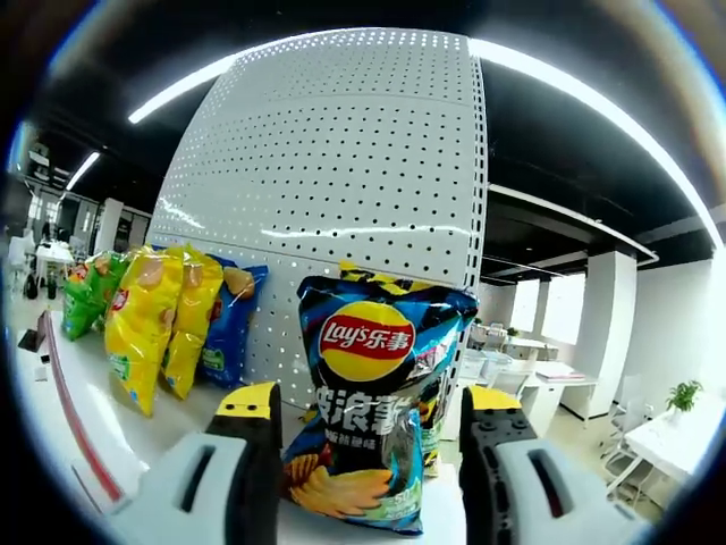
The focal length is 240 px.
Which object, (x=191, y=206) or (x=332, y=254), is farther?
(x=191, y=206)

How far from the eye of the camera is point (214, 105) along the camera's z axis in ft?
1.299

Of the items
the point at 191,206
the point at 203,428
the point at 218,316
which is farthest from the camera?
the point at 191,206

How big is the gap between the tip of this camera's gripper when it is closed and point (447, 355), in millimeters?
35

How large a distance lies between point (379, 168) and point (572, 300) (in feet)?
17.055

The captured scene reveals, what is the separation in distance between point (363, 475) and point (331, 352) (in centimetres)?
7.1

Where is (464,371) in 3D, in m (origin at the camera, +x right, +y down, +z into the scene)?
(0.873, 0.948, 2.040)

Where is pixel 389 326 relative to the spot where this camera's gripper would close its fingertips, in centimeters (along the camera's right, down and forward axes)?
(-0.2, -2.5, 0.4)

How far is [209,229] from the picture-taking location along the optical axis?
34.9cm

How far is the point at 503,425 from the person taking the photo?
2.46 inches

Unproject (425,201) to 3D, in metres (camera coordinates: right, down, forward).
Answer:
(0.069, -0.095, 0.302)

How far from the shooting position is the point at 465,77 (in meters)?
0.310

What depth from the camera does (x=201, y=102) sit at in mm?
410

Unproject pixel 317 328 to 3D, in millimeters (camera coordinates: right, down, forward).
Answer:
(-34, 33, 138)

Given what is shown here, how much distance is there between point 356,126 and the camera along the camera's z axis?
327 millimetres

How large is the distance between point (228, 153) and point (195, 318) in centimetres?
32.6

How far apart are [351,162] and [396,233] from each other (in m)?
0.128

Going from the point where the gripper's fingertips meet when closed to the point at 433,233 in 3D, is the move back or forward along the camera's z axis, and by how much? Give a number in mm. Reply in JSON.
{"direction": "forward", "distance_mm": 169}

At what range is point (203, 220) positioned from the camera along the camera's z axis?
35.5cm

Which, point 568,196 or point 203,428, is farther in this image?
point 568,196

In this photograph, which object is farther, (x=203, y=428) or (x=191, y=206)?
(x=191, y=206)

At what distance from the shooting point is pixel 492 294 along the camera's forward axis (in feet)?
20.937

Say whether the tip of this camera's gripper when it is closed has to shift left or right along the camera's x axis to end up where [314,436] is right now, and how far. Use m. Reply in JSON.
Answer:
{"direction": "left", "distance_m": 0.050}

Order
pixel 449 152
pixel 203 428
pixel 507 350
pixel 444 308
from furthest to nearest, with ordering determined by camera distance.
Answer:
pixel 507 350 → pixel 449 152 → pixel 203 428 → pixel 444 308

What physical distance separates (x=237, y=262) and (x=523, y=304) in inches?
259.20

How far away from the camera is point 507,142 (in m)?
1.746

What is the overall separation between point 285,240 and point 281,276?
2.06 inches
